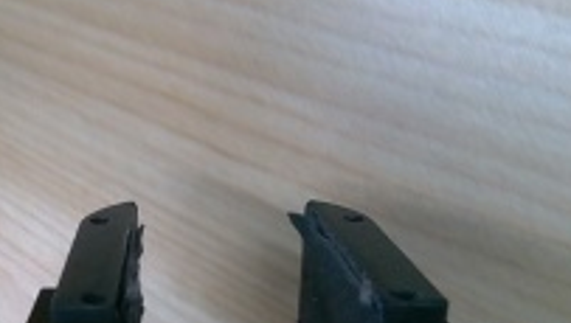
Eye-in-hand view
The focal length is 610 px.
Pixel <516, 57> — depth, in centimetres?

12.8 cm

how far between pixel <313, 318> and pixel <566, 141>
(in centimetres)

6.3 cm

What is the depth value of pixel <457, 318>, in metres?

0.122 m

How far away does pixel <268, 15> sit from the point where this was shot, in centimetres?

13.3 cm

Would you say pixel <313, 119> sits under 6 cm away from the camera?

nope

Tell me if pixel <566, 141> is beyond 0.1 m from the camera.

yep

